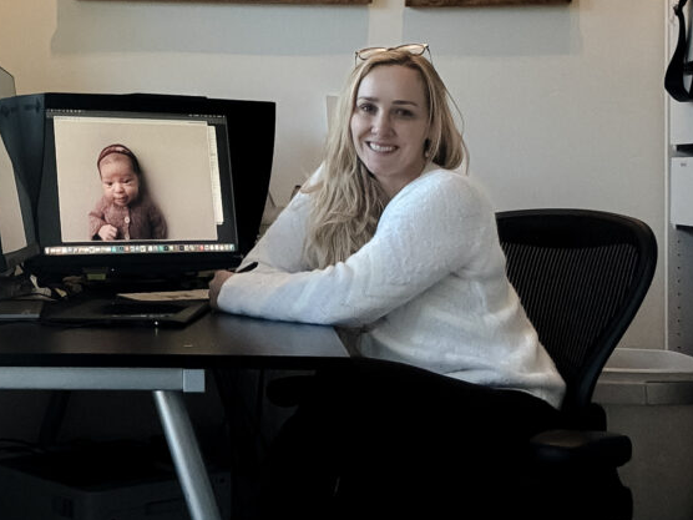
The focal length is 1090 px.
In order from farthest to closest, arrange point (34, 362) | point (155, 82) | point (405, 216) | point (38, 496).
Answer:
point (155, 82) > point (38, 496) > point (405, 216) > point (34, 362)

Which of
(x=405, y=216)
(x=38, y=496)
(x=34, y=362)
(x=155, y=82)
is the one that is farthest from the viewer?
(x=155, y=82)

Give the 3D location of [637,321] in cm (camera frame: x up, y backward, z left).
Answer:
(-16, -305, -78)

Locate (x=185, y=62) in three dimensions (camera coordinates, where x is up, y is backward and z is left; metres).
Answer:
(0.53, -2.90, 0.44)

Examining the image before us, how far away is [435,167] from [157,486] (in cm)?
88

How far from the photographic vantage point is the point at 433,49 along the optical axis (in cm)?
295

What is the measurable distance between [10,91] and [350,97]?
0.87 metres

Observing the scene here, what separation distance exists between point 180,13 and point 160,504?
4.33 ft

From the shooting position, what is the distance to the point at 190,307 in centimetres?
201

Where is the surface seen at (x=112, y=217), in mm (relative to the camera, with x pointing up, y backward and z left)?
(88, -2259, 492)

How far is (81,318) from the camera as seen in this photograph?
73.1 inches

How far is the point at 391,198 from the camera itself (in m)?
2.15

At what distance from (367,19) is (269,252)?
99 centimetres

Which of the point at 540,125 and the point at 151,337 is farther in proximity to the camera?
the point at 540,125

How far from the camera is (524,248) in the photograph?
231cm

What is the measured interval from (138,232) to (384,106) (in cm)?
59

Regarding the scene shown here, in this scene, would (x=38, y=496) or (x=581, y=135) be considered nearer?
(x=38, y=496)

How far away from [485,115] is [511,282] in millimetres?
783

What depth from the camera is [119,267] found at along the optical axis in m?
2.26

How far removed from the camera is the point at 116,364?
5.13 feet

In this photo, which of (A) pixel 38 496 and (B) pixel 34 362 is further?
(A) pixel 38 496

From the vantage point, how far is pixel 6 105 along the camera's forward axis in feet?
7.01

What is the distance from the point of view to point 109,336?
1.75 m
